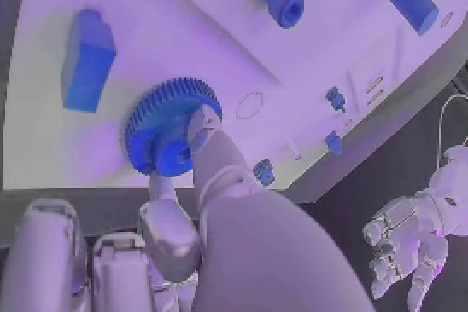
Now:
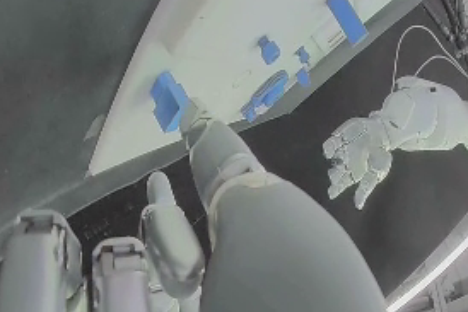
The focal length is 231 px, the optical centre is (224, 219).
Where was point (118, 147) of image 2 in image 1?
[43, 157]
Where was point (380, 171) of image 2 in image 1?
[436, 262]
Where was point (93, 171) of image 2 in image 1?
[9, 183]
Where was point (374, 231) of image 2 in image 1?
out of view
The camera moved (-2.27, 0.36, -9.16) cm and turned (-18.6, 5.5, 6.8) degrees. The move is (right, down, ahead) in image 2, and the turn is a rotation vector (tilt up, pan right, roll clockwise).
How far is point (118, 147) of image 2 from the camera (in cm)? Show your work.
Match in image 1: (43, 157)
Lens distortion: too large to triangulate
Depth by eye ≈ 16.6 cm
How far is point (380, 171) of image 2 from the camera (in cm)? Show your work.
Match in image 1: (436, 262)
Lens distortion: too large to triangulate
Depth by eye ≈ 31.5 cm
